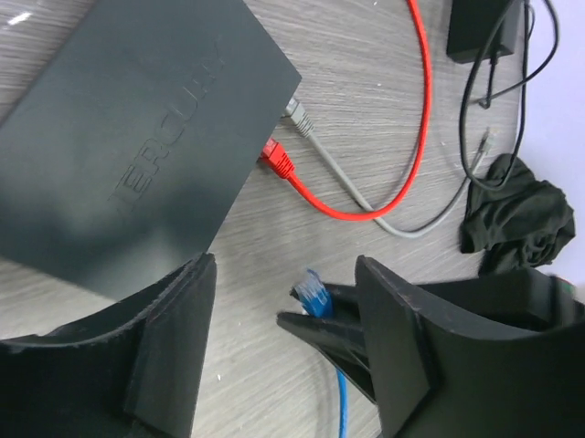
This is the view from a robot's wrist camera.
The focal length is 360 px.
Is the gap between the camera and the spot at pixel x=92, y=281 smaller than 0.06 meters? no
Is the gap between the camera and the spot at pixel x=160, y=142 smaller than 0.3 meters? yes
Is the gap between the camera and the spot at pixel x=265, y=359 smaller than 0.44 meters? yes
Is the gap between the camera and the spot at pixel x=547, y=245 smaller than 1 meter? yes
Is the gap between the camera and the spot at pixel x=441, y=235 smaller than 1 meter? yes
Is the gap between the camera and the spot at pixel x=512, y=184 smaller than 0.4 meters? no
